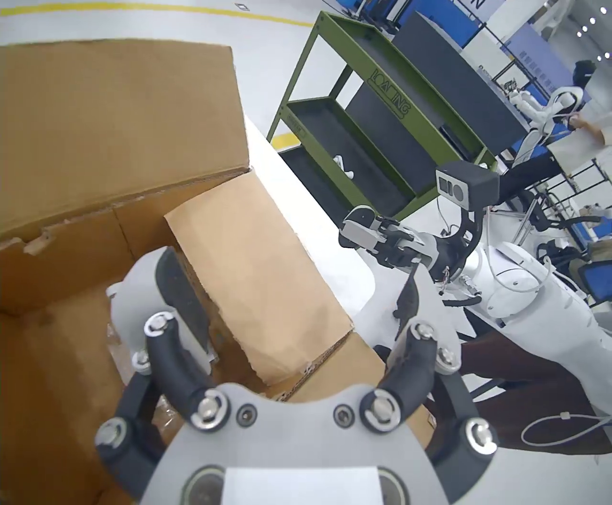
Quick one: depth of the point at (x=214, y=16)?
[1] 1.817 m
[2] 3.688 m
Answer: 1
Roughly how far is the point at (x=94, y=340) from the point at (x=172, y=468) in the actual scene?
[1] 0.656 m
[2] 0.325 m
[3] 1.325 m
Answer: 2
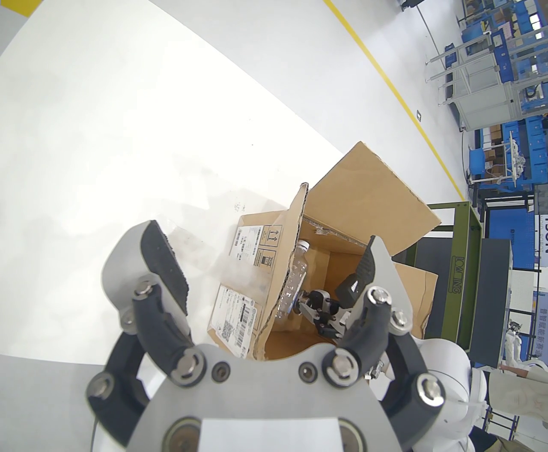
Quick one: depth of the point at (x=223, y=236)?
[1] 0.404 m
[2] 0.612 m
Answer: 1
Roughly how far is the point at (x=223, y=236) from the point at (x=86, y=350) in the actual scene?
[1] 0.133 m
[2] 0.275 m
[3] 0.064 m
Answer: 2
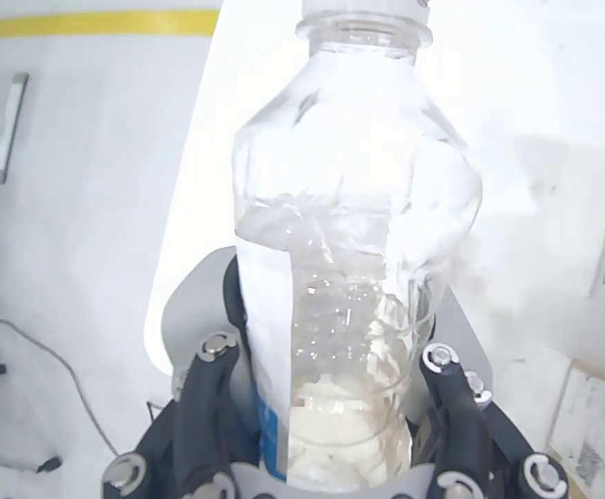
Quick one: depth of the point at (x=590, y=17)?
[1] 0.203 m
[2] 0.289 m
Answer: 2
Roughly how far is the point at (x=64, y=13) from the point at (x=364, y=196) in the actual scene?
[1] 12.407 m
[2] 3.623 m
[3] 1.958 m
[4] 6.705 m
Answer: 3
